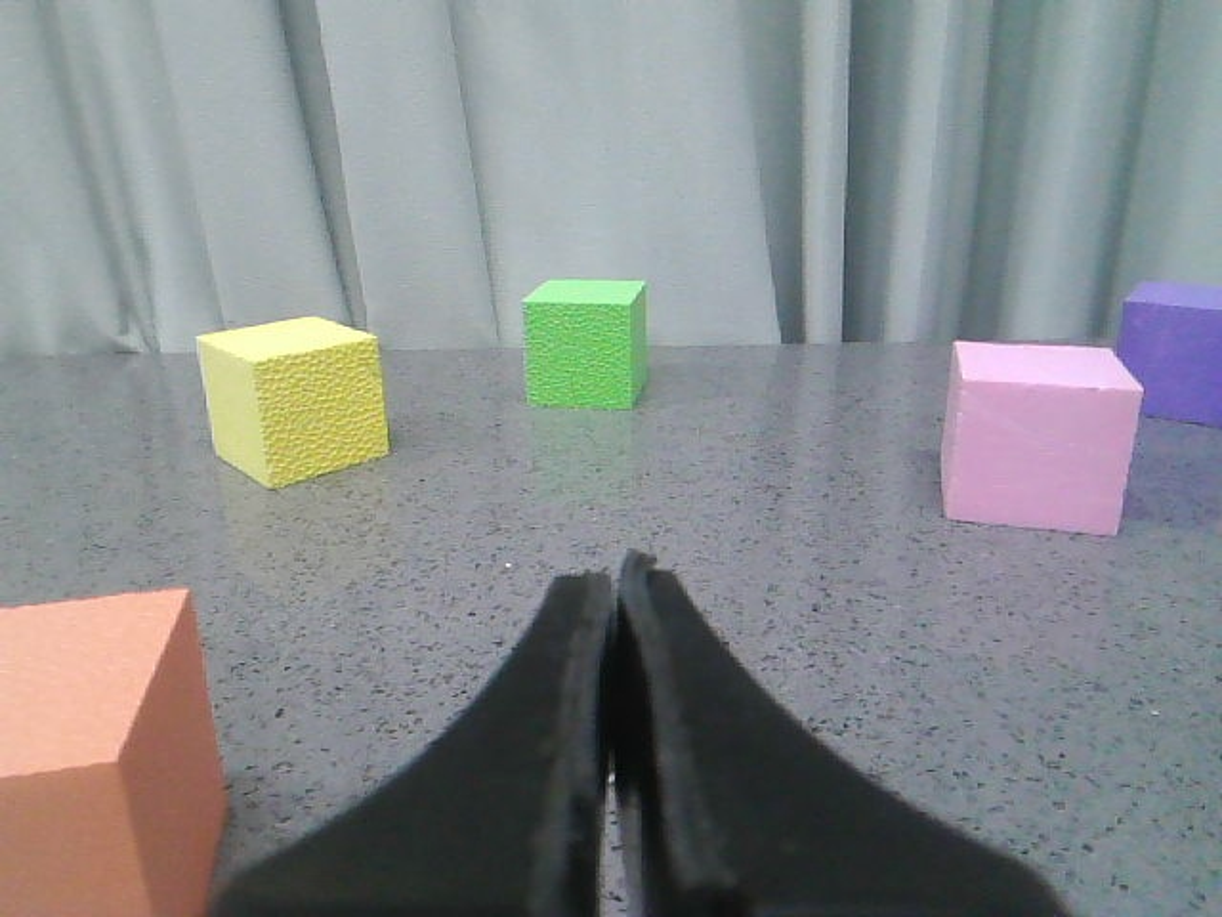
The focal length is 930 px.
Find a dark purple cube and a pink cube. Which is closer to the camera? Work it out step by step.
Dark purple cube: at (1169, 344), depth ≈ 47.8 cm
Pink cube: at (1041, 415), depth ≈ 35.5 cm
Compare the depths: 35.5 < 47.8
Closer to the camera: pink cube
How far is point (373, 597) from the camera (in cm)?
32.7
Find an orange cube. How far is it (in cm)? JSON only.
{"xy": [111, 778], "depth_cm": 15.8}
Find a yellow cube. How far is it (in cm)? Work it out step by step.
Location: (291, 386)
Endpoints: (209, 416), (380, 386)
Apparent size = √((380 - 209)² + (416 - 386)²) = 174 px
Physical size ≈ 8.2 cm
Depth = focal length · physical size / apparent size = 930 · 8.2 / 174 = 43.8 cm
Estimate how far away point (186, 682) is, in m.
0.20
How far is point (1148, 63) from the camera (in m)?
0.62
